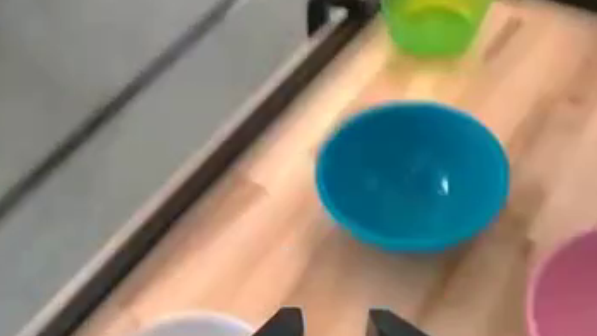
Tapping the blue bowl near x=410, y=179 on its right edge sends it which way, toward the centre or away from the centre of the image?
toward the centre
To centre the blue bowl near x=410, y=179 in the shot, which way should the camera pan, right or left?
right
